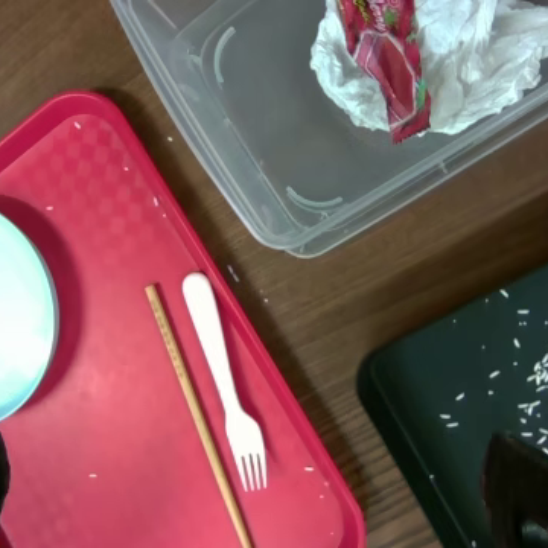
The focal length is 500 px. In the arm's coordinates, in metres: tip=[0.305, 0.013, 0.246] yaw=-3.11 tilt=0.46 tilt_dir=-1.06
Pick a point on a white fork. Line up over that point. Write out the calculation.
White fork: at (245, 442)
Going straight down, the gripper lands at: (327, 314)
Offset right in the picture ~ -0.057 m
Offset up in the picture ~ -0.094 m
Picture right, in the arm's axes = (cos(yaw), sin(yaw)) = (cos(-3.11), sin(-3.11)) = (-1.000, -0.032)
Picture up, in the arm's axes = (-sin(yaw), cos(yaw)) = (0.032, -1.000)
Move = offset right * picture right + offset up * picture up = -0.057 * (-1.000, -0.032) + (-0.094) * (0.032, -1.000) = (0.054, 0.096) m
Goal = tip + move = (0.305, 0.013) + (0.054, 0.096) = (0.359, 0.109) m
Distance to move = sqrt(0.054**2 + 0.096**2) = 0.110 m
Lined up before the move (within 0.02 m)? 0.110 >= 0.02, so no
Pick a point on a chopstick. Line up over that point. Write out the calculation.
Chopstick: at (151, 288)
Going straight down, the gripper lands at: (327, 314)
Offset right in the picture ~ -0.131 m
Offset up in the picture ~ 0.015 m
Picture right, in the arm's axes = (cos(yaw), sin(yaw)) = (cos(-3.11), sin(-3.11)) = (-1.000, -0.032)
Picture up, in the arm's axes = (-sin(yaw), cos(yaw)) = (0.032, -1.000)
Move = offset right * picture right + offset up * picture up = -0.131 * (-1.000, -0.032) + 0.015 * (0.032, -1.000) = (0.131, -0.011) m
Goal = tip + move = (0.305, 0.013) + (0.131, -0.011) = (0.436, 0.002) m
Distance to move = sqrt(0.131**2 + (-0.011)**2) = 0.131 m
Lined up before the move (within 0.02 m)? 0.131 >= 0.02, so no
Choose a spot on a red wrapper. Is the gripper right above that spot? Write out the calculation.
Red wrapper: at (388, 69)
Going straight down, the gripper lands at: (327, 314)
Offset right in the picture ~ 0.038 m
Offset up in the picture ~ 0.151 m
Picture right, in the arm's axes = (cos(yaw), sin(yaw)) = (cos(-3.11), sin(-3.11)) = (-1.000, -0.032)
Picture up, in the arm's axes = (-sin(yaw), cos(yaw)) = (0.032, -1.000)
Move = offset right * picture right + offset up * picture up = 0.038 * (-1.000, -0.032) + 0.151 * (0.032, -1.000) = (-0.033, -0.152) m
Goal = tip + move = (0.305, 0.013) + (-0.033, -0.152) = (0.272, -0.139) m
Distance to move = sqrt((-0.033)**2 + (-0.152)**2) = 0.156 m
Lined up (within 0.02 m)? 0.156 >= 0.02, so no
